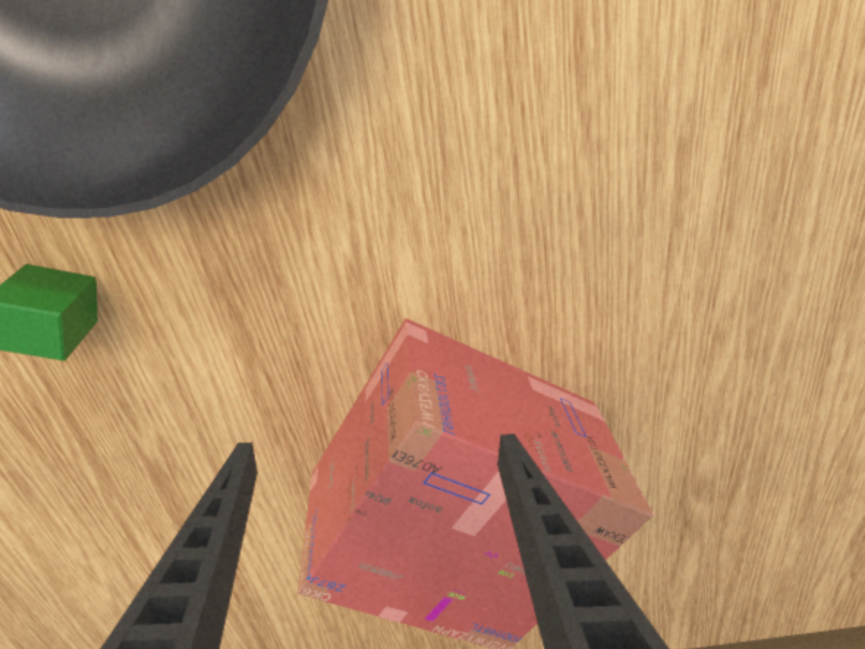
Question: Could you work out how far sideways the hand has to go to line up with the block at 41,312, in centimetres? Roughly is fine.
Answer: left by 12

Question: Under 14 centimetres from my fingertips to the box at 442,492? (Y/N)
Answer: Y.

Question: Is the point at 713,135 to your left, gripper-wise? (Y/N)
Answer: N.

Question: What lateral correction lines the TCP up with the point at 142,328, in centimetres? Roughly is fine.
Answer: left by 10

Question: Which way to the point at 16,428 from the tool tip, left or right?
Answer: left

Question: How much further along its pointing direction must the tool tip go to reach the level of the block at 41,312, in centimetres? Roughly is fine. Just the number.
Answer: 7

